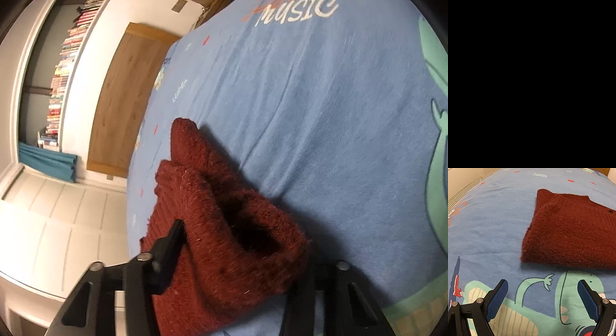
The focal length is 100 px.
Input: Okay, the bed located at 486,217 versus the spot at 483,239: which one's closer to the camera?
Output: spot at 483,239
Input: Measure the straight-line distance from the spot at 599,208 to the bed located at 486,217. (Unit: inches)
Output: 13.1
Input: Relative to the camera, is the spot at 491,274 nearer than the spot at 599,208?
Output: yes
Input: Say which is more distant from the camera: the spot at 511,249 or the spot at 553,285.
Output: spot at 511,249
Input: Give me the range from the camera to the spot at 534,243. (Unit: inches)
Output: 5.6
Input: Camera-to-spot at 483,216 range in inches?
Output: 9.9
